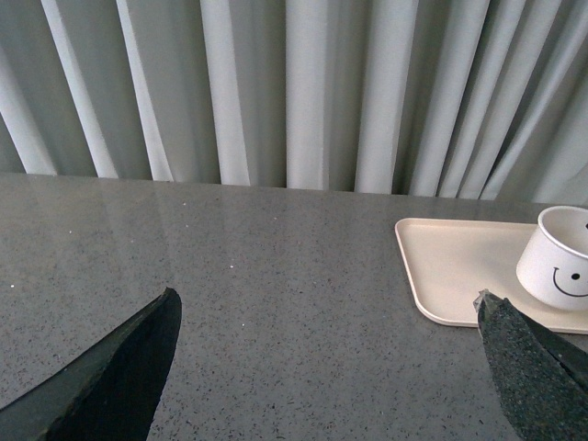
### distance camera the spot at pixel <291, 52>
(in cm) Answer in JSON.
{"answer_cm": 56.2}

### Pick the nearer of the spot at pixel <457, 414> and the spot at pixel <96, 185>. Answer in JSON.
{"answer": "spot at pixel <457, 414>"}

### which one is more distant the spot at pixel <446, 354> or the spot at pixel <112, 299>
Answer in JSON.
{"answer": "spot at pixel <112, 299>"}

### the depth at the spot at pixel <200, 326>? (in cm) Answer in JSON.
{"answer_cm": 40.1}

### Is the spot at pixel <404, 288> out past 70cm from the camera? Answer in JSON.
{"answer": false}

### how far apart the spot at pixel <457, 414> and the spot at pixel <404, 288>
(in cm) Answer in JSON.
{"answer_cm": 16.5}

